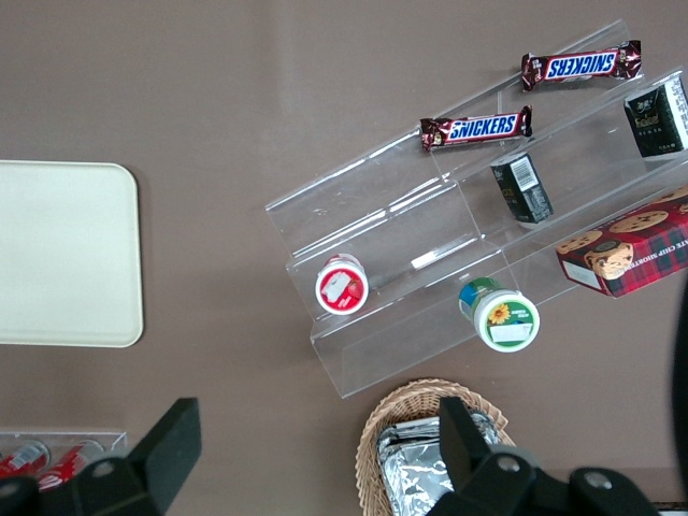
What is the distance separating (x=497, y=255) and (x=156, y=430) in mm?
443

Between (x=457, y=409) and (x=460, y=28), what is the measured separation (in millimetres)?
531

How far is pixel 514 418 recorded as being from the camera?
2.042 feet

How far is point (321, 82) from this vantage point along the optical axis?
547 mm

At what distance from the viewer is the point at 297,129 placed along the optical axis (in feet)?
1.827

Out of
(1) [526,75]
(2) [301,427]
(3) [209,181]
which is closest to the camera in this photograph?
(1) [526,75]

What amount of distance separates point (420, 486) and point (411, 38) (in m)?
0.559

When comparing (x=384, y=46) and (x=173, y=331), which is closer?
(x=384, y=46)

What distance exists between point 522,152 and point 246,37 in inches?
14.38

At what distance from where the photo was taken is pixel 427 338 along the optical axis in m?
0.555

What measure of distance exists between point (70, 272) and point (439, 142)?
53.0 cm

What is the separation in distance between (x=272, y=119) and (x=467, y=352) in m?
0.415

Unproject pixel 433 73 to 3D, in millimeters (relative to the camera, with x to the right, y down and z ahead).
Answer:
(105, -230, 542)

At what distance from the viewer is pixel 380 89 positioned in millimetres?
547

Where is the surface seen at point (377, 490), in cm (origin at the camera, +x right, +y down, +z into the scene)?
(3.8, 33.3, 60.4)

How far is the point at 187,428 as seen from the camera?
129 mm

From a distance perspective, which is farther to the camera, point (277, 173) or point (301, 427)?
point (301, 427)

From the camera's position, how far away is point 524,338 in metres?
0.343

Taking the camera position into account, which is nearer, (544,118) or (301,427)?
(544,118)

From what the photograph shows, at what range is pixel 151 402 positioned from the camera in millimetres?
629

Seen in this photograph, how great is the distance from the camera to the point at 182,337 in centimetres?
60.8

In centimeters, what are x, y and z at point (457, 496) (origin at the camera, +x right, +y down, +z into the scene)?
(2.3, 5.2, 9.2)

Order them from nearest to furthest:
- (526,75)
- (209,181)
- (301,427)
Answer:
(526,75), (209,181), (301,427)
